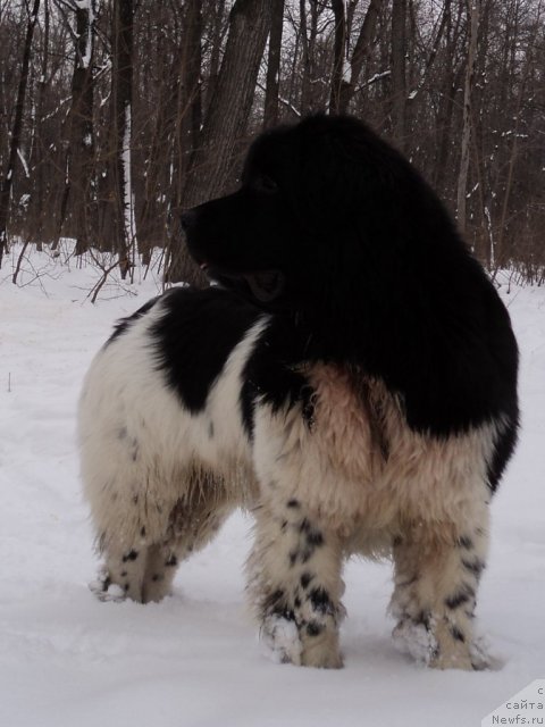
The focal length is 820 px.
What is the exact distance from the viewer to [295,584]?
268 cm

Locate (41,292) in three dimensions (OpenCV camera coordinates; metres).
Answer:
(-3.97, -1.22, 14.15)

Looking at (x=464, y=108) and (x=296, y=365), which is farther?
(x=464, y=108)

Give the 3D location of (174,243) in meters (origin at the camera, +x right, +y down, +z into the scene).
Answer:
(-1.40, -1.70, 11.70)

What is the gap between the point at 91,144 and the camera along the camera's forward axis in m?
16.7

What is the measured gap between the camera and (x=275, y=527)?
8.89 feet

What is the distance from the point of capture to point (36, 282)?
1509 cm

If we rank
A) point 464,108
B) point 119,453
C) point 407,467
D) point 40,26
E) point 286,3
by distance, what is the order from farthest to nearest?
point 40,26 → point 286,3 → point 464,108 → point 119,453 → point 407,467

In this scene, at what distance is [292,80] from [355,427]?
66.3ft

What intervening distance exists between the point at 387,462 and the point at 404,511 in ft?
0.61

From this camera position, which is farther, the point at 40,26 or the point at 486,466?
the point at 40,26

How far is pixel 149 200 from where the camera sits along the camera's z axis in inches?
524

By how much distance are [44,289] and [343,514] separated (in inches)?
495

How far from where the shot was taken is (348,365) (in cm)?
256

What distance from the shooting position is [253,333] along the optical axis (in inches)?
126

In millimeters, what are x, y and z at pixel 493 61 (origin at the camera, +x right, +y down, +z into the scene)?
(5875, -8019, 21891)

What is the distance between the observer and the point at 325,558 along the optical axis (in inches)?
105

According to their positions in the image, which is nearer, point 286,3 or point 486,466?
point 486,466

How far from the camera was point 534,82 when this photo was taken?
23703 mm

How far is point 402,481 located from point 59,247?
1866 centimetres

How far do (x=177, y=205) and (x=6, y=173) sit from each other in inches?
188

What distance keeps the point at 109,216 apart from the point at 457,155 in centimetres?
1171

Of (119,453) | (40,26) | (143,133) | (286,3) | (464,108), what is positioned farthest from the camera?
(40,26)
